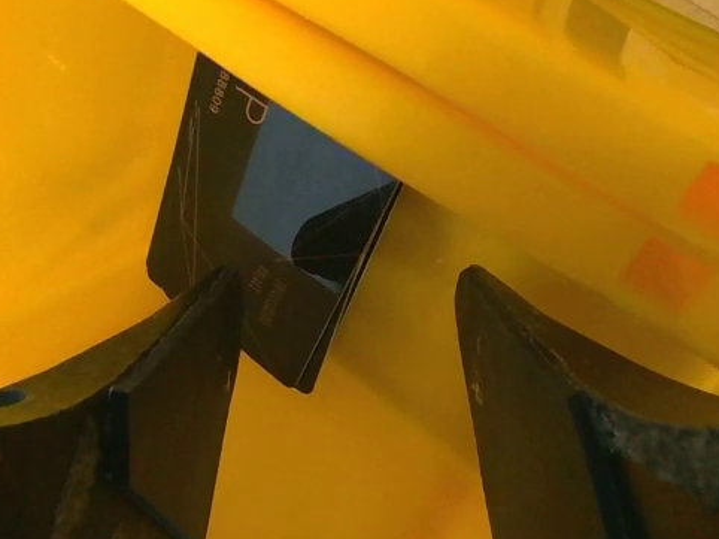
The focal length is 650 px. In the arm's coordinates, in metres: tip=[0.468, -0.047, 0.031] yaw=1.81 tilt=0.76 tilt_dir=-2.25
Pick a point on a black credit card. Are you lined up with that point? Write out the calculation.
Black credit card: at (278, 202)
Going straight down, the gripper lands at: (354, 278)
Gap right in the picture ≈ -0.021 m
Gap up in the picture ≈ 0.015 m
Picture right, in the arm's axes = (cos(yaw), sin(yaw)) = (cos(1.81), sin(1.81)) = (-0.237, 0.972)
Picture up, in the arm's axes = (-sin(yaw), cos(yaw)) = (-0.972, -0.237)
Move = gap right · picture right + gap up · picture up = -0.021 · (-0.237, 0.972) + 0.015 · (-0.972, -0.237) = (-0.010, -0.024) m
Target = tip + move = (0.468, -0.047) + (-0.010, -0.024) = (0.458, -0.071) m
Distance to move = √((-0.010)² + (-0.024)²) = 0.026 m
Lined up (within 0.02 m)? 0.026 ≥ 0.02, so no
